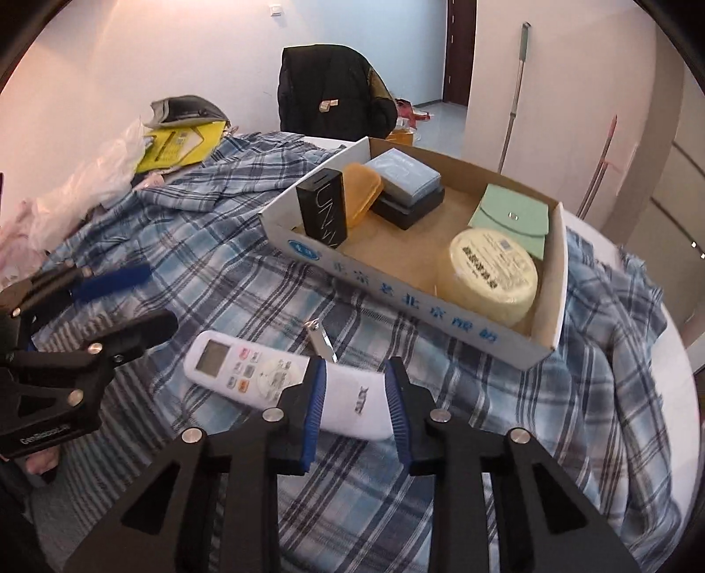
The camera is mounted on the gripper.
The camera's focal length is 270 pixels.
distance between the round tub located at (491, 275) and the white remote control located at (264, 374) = 15 centimeters
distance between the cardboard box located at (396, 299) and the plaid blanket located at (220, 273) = 16 centimeters
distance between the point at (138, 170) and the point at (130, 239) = 20 centimeters
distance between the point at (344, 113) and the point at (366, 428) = 139 centimeters
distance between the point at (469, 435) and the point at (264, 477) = 6 centimeters
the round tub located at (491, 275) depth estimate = 15 centimeters
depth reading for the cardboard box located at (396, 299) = 18 centimeters
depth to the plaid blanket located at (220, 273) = 22 centimeters
